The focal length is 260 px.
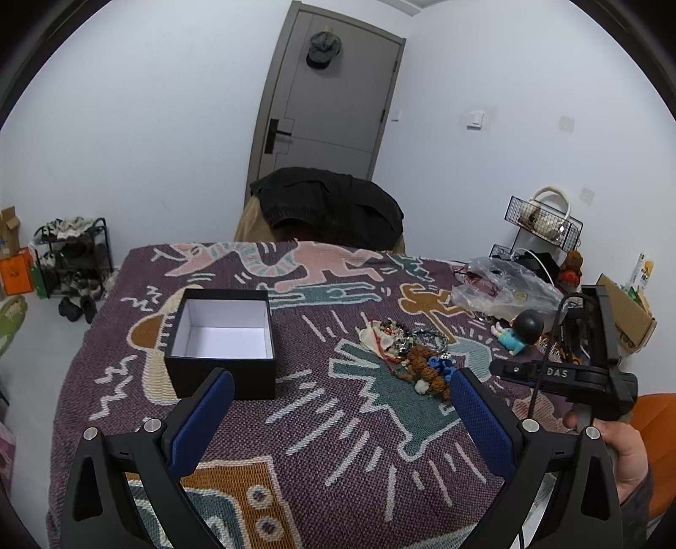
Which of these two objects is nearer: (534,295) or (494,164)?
(534,295)

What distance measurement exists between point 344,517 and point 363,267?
0.487 metres

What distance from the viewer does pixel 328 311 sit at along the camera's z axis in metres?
0.400

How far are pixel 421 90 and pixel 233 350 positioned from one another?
1.737 meters

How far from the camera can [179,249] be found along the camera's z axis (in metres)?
0.428

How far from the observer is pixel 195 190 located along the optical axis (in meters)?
1.370

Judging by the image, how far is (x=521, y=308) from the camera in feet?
1.364

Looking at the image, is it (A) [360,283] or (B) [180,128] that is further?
(B) [180,128]

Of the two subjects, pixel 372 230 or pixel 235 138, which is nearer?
pixel 372 230

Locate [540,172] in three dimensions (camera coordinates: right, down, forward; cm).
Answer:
(76.6, -46.4, 69.4)

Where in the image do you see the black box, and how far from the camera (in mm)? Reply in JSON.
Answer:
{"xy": [222, 338], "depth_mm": 293}

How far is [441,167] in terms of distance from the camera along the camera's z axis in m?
1.181

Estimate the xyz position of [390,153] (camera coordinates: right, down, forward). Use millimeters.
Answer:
(340, -947, 1561)

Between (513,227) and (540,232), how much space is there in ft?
0.696

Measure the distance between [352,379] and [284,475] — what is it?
142mm

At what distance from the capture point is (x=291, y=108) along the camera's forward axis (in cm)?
130.9

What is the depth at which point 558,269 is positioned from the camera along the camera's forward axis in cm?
63.1

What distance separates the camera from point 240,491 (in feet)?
0.495
